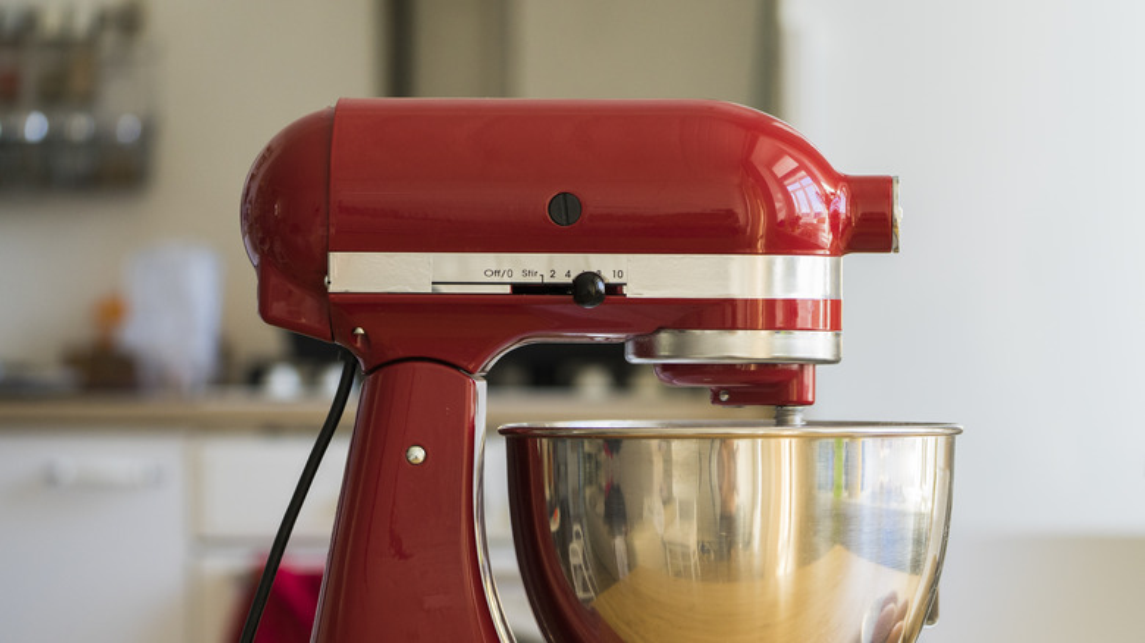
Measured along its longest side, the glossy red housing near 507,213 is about 33.0 cm.
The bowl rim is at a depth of 87.1 cm.
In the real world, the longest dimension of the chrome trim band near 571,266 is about 25.6 cm.
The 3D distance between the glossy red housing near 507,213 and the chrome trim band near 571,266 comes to 4.2 cm.
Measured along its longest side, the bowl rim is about 22.2 cm.
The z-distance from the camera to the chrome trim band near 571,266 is 91.9 cm.
